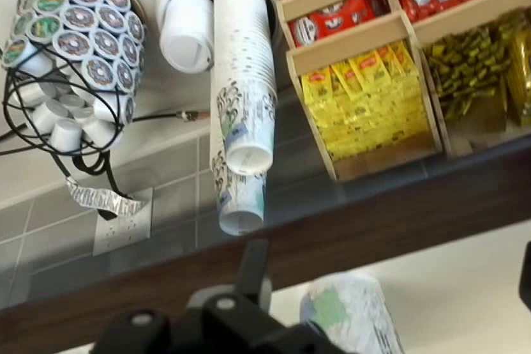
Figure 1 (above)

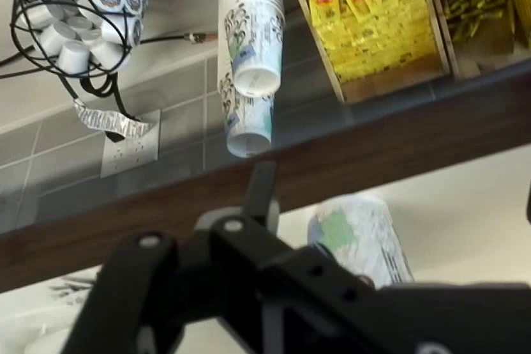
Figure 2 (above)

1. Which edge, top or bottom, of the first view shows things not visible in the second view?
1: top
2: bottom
1
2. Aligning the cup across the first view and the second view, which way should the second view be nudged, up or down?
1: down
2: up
1
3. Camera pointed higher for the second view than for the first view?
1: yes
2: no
2
